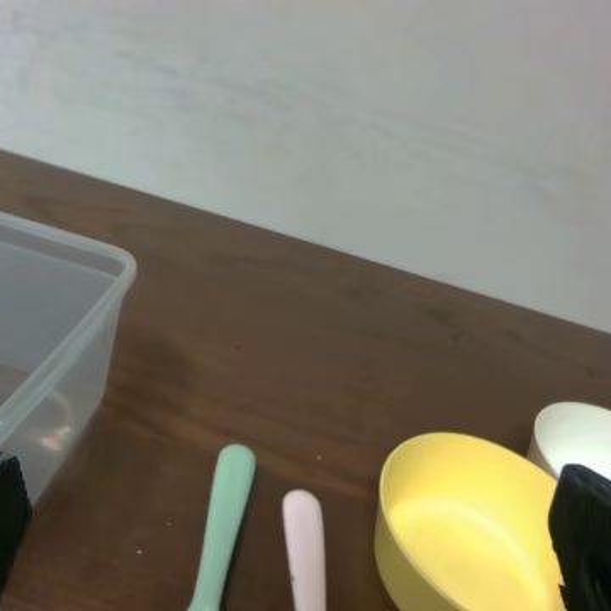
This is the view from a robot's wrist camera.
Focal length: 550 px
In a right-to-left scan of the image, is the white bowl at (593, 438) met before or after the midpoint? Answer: before
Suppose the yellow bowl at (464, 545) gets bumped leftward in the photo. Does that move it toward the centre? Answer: yes
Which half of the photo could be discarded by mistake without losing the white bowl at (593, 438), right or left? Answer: left
